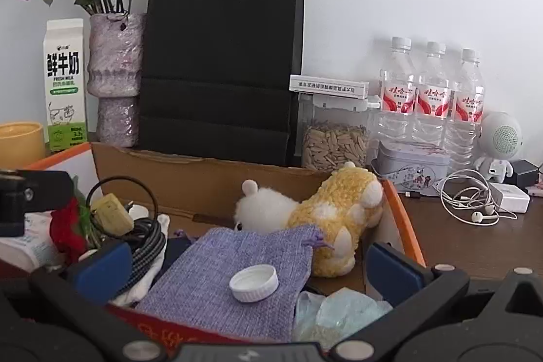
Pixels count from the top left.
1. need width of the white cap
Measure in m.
0.030 m
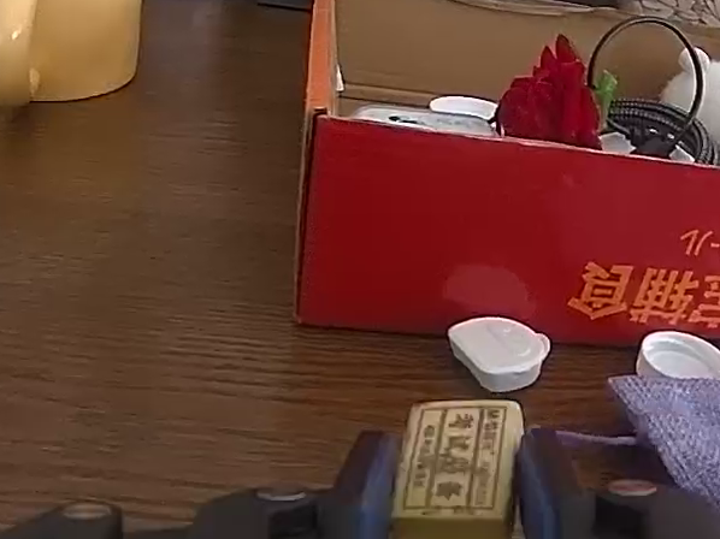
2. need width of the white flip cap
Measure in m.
0.031 m
